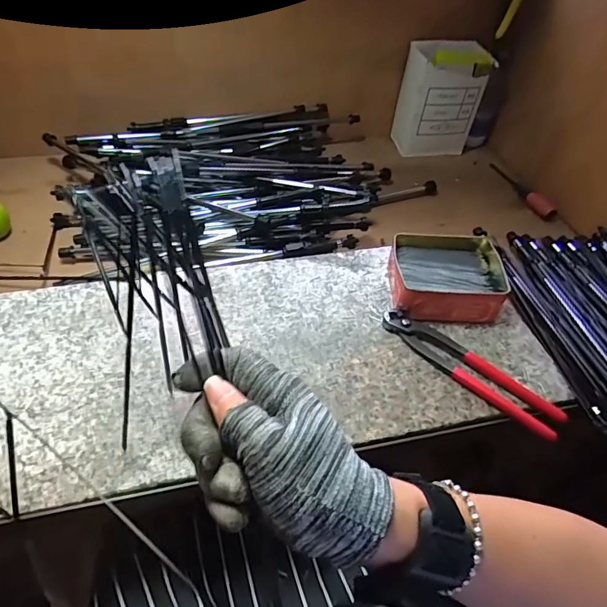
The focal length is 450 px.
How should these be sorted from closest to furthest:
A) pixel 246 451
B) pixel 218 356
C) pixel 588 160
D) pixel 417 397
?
1. pixel 246 451
2. pixel 218 356
3. pixel 417 397
4. pixel 588 160

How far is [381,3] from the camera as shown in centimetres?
71.0

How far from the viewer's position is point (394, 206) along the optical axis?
2.326 feet

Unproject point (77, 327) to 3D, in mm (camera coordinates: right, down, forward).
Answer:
(-245, 26, 490)

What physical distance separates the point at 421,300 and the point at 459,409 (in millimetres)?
122

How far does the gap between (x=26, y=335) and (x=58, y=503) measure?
0.194 meters

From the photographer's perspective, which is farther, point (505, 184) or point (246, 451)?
point (505, 184)

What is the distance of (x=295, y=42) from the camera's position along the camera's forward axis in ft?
2.517

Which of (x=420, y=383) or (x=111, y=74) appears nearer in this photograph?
(x=420, y=383)

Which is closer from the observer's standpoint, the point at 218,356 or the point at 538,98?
the point at 218,356

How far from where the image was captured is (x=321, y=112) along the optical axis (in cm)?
78.8

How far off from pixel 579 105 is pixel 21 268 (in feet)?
2.587

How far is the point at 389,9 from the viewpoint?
2.348 ft

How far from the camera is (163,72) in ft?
2.531

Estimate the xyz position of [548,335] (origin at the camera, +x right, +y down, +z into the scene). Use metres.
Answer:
(0.277, 0.036, 0.513)

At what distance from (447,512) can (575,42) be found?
0.676 meters

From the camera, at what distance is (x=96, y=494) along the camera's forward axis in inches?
14.77

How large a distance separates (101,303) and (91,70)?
17.32 inches

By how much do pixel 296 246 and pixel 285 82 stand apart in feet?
1.282

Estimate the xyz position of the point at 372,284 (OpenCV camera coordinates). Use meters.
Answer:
(0.085, -0.024, 0.556)

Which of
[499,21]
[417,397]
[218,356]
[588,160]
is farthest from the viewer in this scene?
[499,21]

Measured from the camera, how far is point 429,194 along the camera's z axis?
730 millimetres

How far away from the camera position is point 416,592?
0.773 ft
